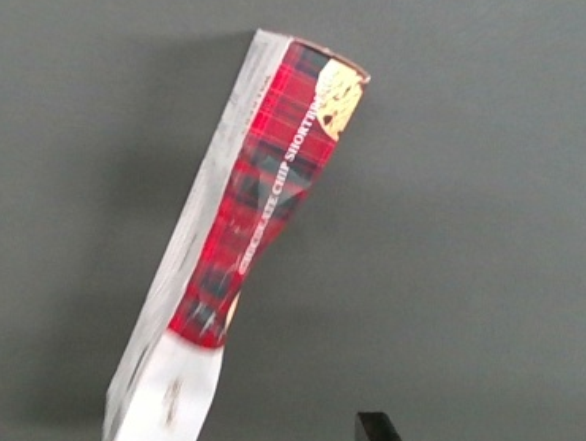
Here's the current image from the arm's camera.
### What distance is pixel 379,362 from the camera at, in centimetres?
I'd say 43.4 centimetres.

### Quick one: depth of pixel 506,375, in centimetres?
Its depth is about 45.9 centimetres.

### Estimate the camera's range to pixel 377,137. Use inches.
I'd estimate 15.0 inches.

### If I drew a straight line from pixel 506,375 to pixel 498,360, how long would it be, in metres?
Around 0.014 metres, point to point.

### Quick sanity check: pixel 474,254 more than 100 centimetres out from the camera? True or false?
False

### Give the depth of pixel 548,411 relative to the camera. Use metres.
I'd estimate 0.478 metres.

